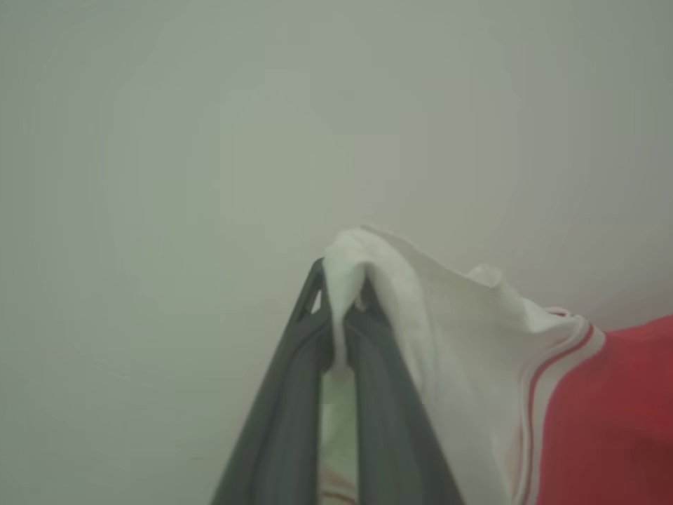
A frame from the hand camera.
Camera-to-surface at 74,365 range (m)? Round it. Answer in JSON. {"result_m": 0.29}
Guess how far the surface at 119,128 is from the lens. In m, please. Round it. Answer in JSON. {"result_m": 0.26}
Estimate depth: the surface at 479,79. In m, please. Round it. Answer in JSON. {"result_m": 0.29}
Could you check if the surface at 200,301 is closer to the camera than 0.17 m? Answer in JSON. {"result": false}
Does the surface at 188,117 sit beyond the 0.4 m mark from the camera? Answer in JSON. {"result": false}
